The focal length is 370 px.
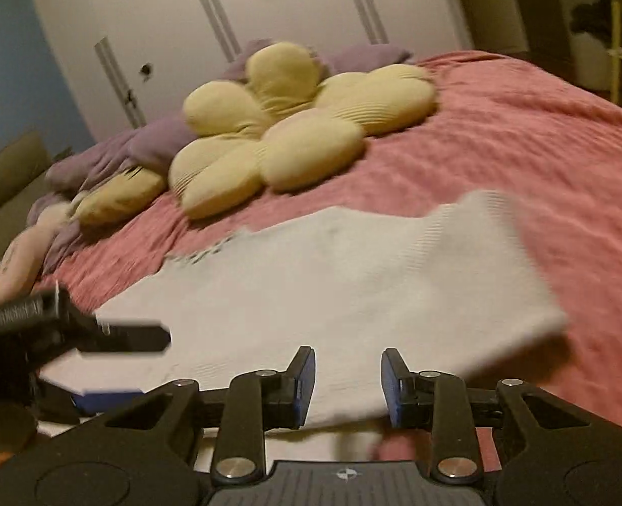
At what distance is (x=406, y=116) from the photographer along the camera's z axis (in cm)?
51.0

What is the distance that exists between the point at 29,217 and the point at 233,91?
3.584 feet

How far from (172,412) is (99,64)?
277.0cm

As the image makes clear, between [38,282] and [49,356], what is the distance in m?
0.97

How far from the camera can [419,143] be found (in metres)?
0.44

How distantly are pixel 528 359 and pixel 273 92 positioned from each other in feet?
2.36

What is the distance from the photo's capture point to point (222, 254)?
431mm

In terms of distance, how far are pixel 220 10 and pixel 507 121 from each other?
2.06m

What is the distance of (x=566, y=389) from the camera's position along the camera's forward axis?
137 millimetres

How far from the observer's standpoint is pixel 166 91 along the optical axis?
214.0cm

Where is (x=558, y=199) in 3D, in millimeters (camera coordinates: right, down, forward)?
(198, -46, 255)

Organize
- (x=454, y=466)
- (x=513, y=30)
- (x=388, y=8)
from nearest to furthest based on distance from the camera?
(x=454, y=466)
(x=388, y=8)
(x=513, y=30)

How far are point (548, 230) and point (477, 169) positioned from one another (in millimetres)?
126

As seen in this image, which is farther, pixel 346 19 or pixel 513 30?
pixel 513 30

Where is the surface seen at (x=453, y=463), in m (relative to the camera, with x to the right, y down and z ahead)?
(0.024, 0.036, 0.054)

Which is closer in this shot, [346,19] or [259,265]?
[259,265]

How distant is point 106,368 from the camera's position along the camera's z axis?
13.18 inches

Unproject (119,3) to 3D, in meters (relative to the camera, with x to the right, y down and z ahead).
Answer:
(-1.271, -1.600, 1.805)

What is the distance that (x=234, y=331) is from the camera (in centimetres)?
29.9

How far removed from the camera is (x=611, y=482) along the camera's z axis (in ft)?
0.12

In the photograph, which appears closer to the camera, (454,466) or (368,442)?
(454,466)

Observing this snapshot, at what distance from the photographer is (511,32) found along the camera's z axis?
2.90 metres

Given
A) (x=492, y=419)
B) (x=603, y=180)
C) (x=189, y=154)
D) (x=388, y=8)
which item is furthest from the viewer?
(x=388, y=8)
